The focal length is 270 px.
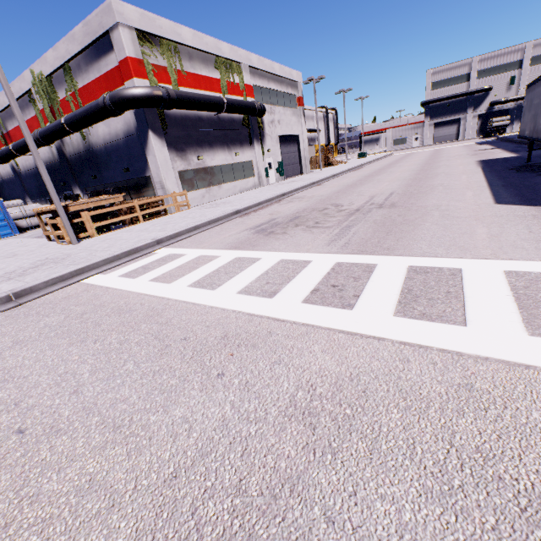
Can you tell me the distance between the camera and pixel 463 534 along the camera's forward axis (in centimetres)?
163

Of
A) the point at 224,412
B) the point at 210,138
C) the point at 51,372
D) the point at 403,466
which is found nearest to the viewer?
the point at 403,466

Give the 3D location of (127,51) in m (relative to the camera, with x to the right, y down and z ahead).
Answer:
(-7.77, -11.89, 14.66)

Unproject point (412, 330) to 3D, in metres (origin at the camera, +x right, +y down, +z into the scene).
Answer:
(1.79, 0.76, 3.42)

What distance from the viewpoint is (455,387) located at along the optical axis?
2.57 metres

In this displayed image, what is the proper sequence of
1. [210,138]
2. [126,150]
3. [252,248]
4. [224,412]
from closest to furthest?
[224,412] → [252,248] → [126,150] → [210,138]

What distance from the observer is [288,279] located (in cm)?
548

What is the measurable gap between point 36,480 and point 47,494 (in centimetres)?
24

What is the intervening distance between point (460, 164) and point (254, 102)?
16686mm

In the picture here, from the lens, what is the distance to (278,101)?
28375 mm

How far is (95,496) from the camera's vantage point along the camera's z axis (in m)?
2.16

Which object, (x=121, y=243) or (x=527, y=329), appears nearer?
(x=527, y=329)

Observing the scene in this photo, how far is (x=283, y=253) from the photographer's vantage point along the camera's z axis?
707 cm

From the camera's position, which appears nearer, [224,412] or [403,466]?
[403,466]

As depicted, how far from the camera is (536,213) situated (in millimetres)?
6840

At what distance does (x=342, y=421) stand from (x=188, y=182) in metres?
19.5

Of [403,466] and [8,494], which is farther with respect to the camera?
[8,494]

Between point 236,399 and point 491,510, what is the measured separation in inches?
82.7

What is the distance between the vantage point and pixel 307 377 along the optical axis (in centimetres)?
298

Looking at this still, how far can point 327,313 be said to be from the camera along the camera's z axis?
4.10 meters

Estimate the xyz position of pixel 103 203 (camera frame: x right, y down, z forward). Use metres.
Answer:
(-8.15, -3.28, 13.20)

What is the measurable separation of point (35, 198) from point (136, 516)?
36.4 m

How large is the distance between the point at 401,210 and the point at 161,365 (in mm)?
9018
